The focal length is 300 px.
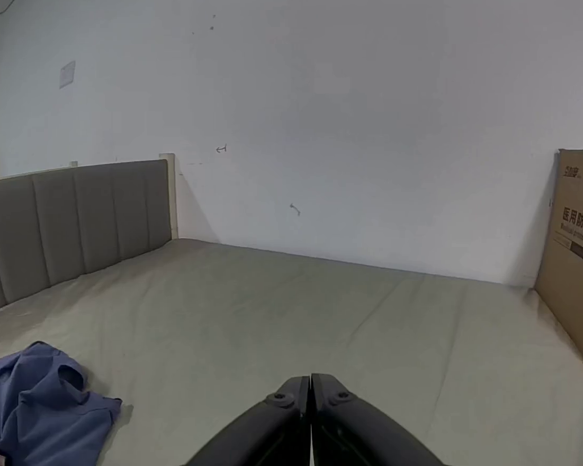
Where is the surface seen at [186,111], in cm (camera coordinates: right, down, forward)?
(-46.6, -53.0, 120.9)

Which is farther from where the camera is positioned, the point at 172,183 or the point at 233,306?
the point at 172,183

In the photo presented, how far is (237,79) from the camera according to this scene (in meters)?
1.093

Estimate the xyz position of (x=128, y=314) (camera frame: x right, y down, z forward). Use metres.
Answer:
(-0.398, 0.192, 0.650)

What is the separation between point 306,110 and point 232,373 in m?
0.885

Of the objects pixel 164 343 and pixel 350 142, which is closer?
pixel 164 343

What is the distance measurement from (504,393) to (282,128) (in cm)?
103.8

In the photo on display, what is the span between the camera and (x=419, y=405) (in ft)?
1.290

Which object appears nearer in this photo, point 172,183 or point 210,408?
point 210,408

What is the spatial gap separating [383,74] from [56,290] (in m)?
1.256

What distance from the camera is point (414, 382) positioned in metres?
0.449

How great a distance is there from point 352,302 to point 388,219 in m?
0.384

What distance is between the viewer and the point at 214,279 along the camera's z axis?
883 mm

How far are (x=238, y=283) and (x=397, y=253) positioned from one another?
559 millimetres

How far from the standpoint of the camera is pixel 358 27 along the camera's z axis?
0.885 m

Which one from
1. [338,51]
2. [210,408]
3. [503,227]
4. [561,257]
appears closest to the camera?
[210,408]

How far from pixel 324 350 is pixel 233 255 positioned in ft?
2.073

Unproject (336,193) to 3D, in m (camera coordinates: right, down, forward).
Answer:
(0.158, -0.142, 1.053)

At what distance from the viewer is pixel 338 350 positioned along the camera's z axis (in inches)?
21.71

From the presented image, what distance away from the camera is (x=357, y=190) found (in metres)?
1.023

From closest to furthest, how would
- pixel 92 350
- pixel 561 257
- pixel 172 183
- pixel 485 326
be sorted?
pixel 92 350
pixel 485 326
pixel 561 257
pixel 172 183

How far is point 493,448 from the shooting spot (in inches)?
11.21

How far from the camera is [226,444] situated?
0.204 feet
